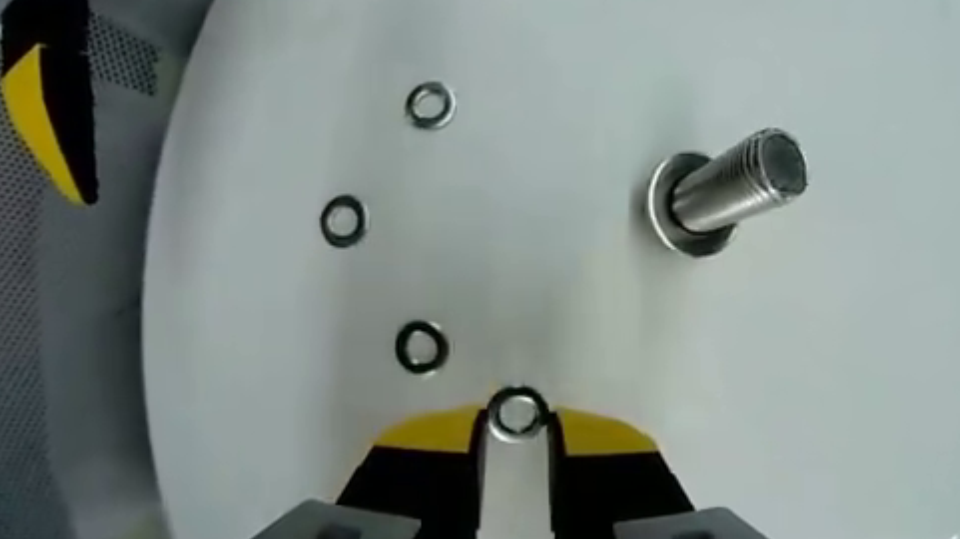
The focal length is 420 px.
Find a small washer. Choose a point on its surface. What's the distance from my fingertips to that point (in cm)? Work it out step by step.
Where the fingertips would meet: at (511, 420), depth ≈ 12.5 cm
Small washer: at (430, 92), depth ≈ 15.7 cm
Ahead = object depth - fingertip depth = 15.7 - 12.5 = 3.2 cm
Right of the fingertips ≈ -3.1 cm
Down from the fingertips ≈ -11.4 cm
Total distance = √(ahead² + right² + down²) = √(3.2² + (-3.1)² + (-11.4)²) = 12.2 cm
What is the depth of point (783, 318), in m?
0.144
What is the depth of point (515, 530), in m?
0.133
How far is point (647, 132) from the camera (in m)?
0.155
